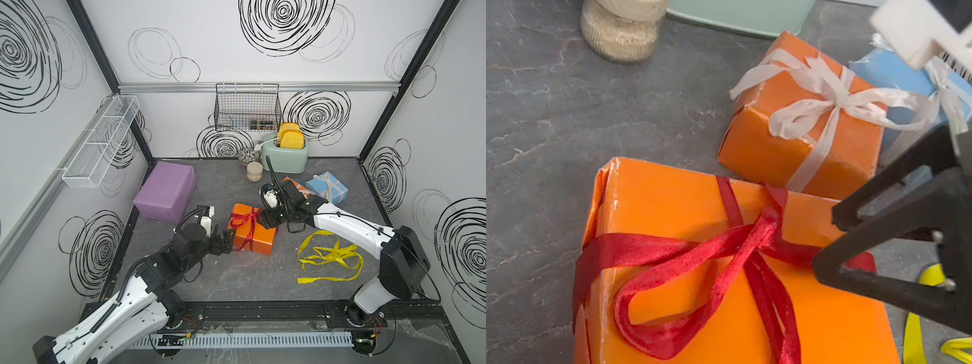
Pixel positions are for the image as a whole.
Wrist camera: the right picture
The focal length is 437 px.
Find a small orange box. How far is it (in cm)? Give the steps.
Location: (755, 146)
Opposite edges: (732, 89), (877, 159)
Span in the image = √((877 - 732)² + (159 - 89)²) = 161 px
Physical span ≈ 14.7 cm
Distance from the camera = focal length · physical span / span in the image = 437 · 14.7 / 161 = 39.9 cm
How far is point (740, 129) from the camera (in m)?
0.399
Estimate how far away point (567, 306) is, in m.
0.318
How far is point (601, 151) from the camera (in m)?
0.397
